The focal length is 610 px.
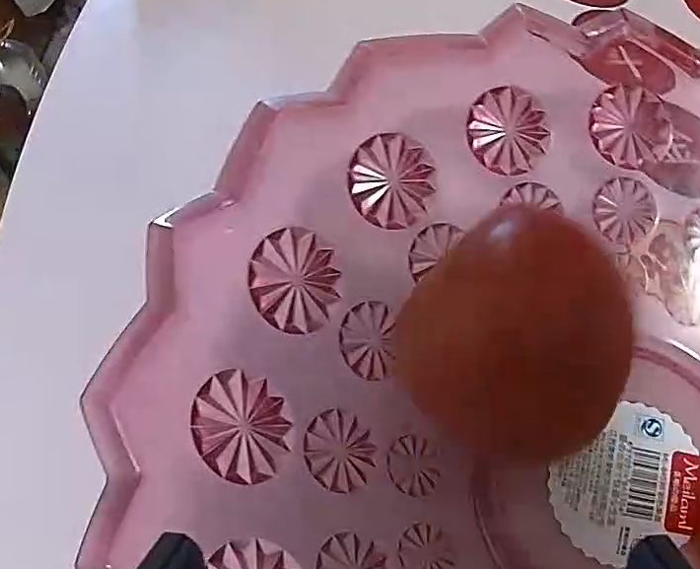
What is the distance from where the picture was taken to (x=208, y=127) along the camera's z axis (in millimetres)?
266

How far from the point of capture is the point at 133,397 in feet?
0.44

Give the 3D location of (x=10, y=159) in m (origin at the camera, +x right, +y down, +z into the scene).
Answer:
(-0.748, -0.301, 1.174)

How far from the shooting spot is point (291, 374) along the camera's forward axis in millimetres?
162

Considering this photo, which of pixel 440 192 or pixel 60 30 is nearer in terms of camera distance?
pixel 440 192

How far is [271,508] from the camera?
14.3cm

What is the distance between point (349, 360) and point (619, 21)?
0.14 m

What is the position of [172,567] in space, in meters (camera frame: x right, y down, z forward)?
(-0.032, 0.048, 0.095)

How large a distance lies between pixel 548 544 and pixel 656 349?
7.7cm

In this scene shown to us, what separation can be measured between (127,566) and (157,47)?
0.28m

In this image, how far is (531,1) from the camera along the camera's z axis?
295mm

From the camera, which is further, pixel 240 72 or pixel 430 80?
pixel 240 72

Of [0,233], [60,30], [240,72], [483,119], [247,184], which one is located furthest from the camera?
[60,30]

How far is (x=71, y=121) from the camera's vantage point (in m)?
0.28

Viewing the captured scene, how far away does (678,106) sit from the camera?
181 millimetres

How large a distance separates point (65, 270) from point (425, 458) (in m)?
0.17

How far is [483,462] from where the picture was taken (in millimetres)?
176

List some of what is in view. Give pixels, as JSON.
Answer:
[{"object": "pink glass fruit bowl", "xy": [253, 265]}, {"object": "reddish apple", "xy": [515, 334]}]
